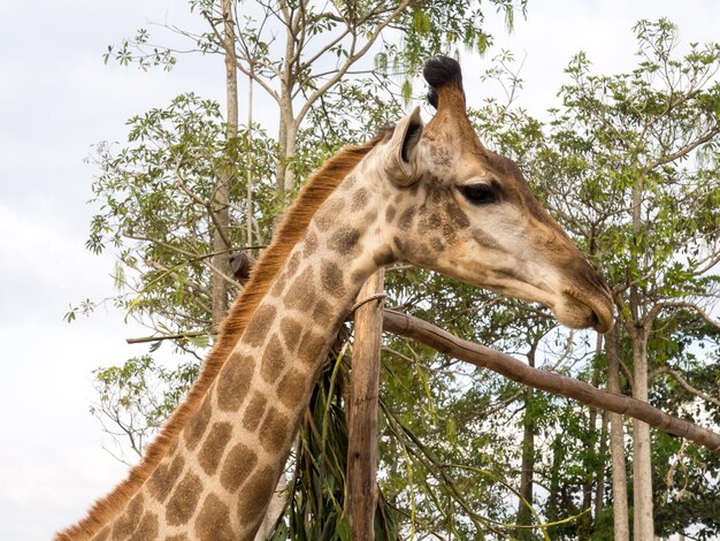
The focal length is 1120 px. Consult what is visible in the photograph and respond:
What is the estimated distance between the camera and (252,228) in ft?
51.2

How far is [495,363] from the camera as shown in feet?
16.4

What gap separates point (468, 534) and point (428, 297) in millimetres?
5227

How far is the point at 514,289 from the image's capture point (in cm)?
315

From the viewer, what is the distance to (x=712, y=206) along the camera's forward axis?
18.1 m

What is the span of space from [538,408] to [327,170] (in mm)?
17978

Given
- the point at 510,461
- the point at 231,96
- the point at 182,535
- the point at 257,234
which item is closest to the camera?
the point at 182,535

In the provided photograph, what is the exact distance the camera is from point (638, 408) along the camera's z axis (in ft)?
19.9

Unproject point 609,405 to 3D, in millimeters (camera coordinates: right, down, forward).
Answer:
(1296, 703, 5816)

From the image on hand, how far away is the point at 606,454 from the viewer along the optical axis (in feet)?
71.4

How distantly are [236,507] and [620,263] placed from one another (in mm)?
16022

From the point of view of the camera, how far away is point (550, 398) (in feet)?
69.8

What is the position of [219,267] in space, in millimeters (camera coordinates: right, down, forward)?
(-2040, -42, 16188)

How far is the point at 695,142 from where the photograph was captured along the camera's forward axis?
62.8 feet

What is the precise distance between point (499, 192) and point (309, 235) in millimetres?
560

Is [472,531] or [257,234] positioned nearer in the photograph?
[257,234]

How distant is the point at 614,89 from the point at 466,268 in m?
16.8

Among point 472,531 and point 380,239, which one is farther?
point 472,531

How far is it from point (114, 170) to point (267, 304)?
13701 millimetres

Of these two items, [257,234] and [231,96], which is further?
[231,96]

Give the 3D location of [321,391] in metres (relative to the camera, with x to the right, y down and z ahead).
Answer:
(-0.16, 0.50, 4.56)

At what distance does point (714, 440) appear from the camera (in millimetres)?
6695

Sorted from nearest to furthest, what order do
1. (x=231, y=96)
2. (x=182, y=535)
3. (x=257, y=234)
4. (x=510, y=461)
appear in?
(x=182, y=535) → (x=257, y=234) → (x=231, y=96) → (x=510, y=461)
